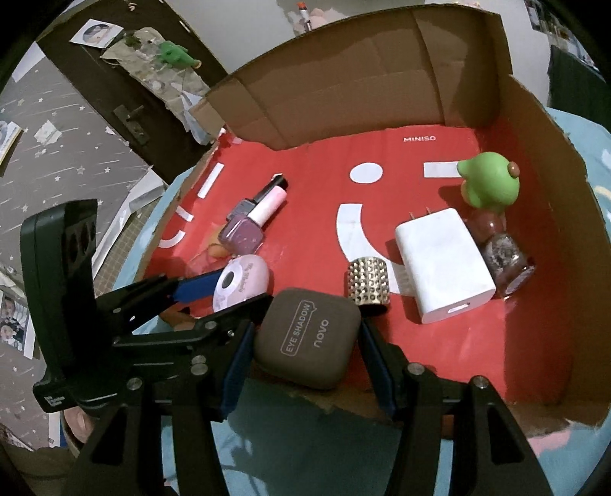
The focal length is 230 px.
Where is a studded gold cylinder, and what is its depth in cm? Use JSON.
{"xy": [367, 272], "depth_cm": 13.4}
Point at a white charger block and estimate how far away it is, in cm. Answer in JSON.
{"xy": [444, 262], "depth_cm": 11.0}
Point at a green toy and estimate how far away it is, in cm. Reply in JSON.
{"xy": [491, 186], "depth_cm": 10.4}
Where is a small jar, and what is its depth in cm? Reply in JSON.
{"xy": [508, 255], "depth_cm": 9.1}
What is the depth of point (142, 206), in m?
0.813
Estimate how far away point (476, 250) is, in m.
0.102
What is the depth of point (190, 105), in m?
0.853
